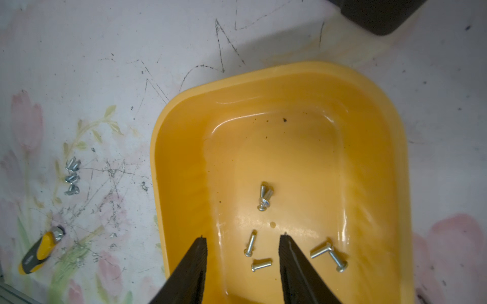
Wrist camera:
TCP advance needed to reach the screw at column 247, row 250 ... 56 mm
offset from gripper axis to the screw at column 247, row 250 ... right: 6 mm, down: 86 mm
